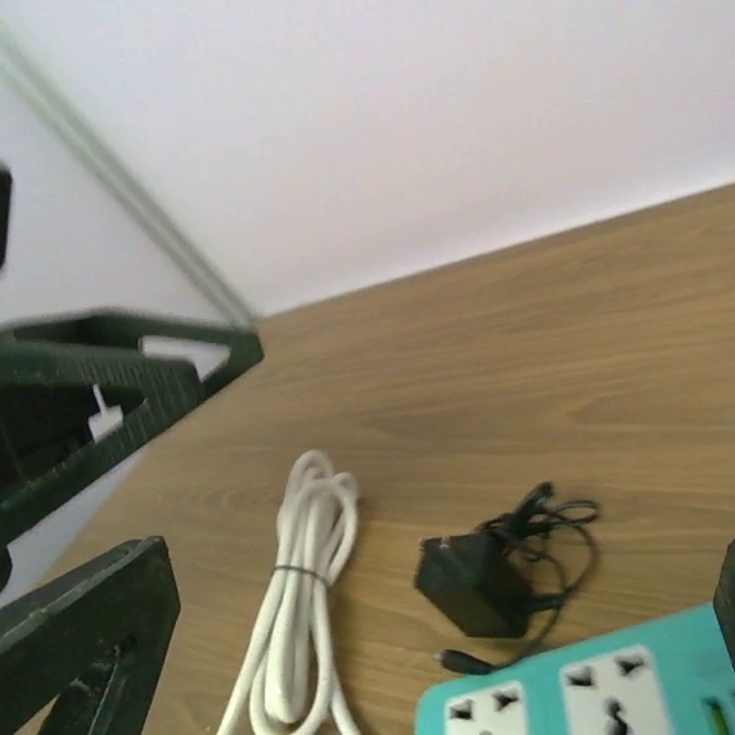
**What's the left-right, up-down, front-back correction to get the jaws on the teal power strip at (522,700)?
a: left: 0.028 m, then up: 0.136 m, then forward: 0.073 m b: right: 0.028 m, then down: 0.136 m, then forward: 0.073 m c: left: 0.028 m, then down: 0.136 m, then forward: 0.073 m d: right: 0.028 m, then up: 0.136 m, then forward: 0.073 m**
b

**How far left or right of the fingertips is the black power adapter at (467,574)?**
right: 0.009 m

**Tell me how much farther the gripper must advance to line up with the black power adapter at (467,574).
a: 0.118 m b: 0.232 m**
a

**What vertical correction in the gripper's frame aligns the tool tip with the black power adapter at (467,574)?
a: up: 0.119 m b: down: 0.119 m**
b

